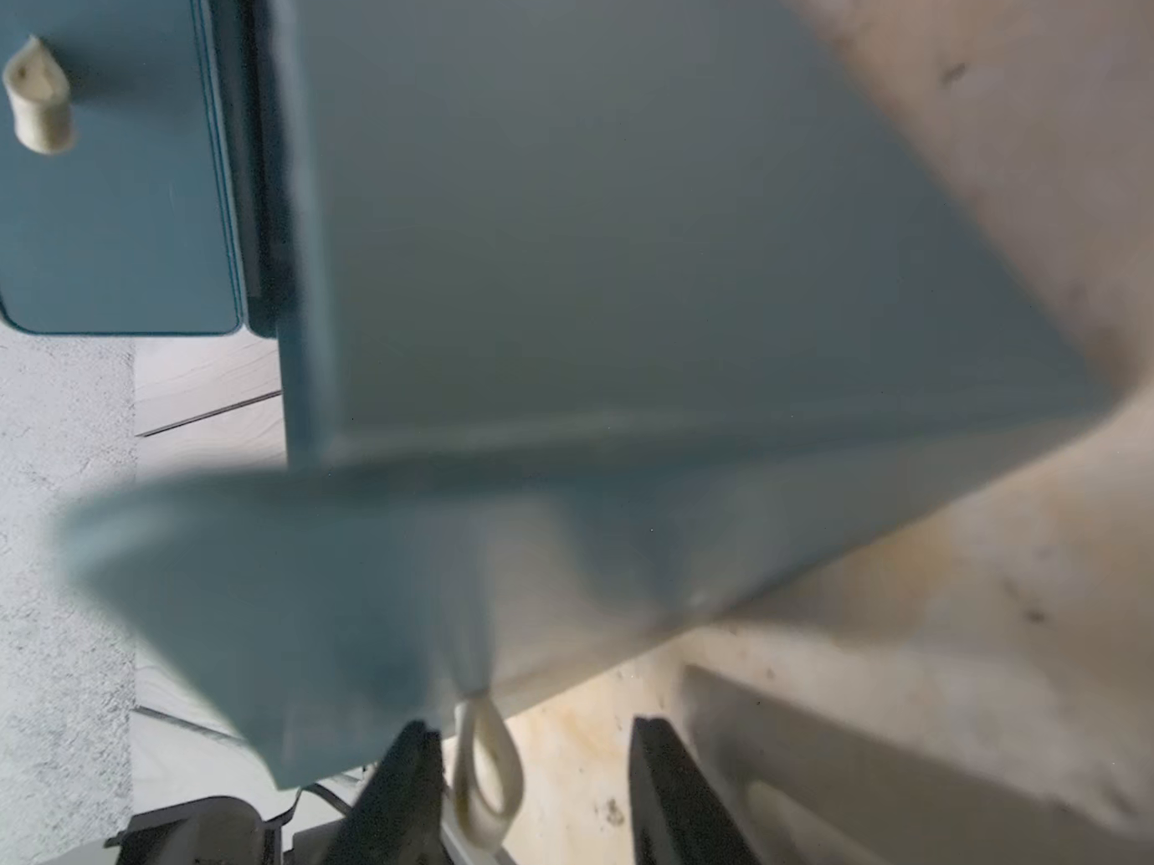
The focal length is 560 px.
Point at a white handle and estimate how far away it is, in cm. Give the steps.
Location: (490, 828)
Opposite edges: (453, 772), (522, 772)
Size in the image = 522 − 453 = 69 px
True size ≈ 1.1 cm
Distance from the camera = focal length × true size / size in the image = 560 × 1.1 / 69 = 8.9 cm
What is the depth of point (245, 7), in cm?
14.9
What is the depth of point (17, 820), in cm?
50.4
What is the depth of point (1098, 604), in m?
0.042
